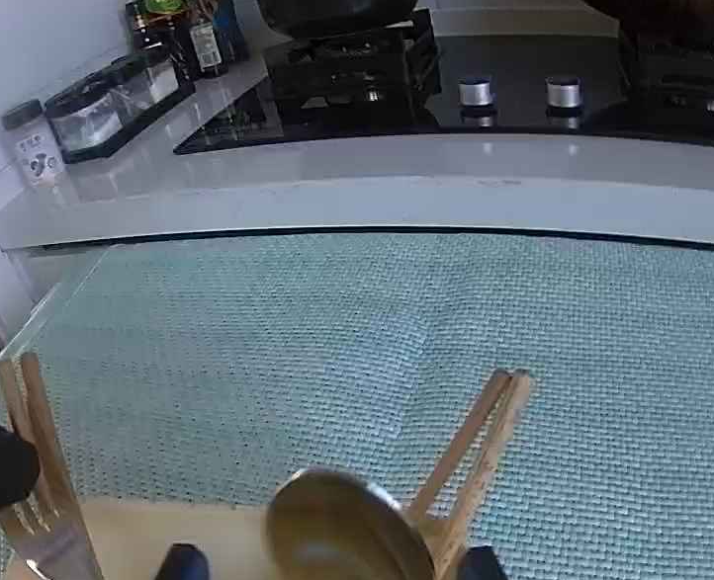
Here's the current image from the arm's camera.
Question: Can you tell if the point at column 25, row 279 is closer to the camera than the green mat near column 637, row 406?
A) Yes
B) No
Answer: B

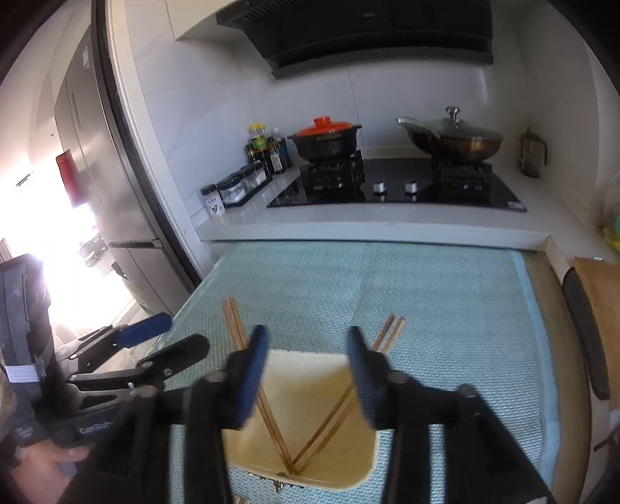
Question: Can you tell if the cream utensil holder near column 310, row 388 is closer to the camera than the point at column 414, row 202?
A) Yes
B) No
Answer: A

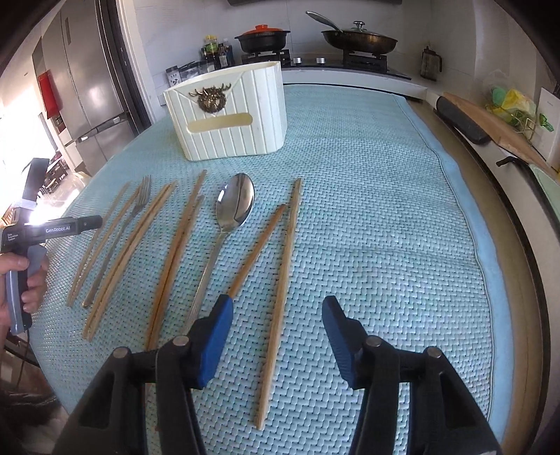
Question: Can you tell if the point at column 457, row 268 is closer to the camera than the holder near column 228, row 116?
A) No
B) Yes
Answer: B

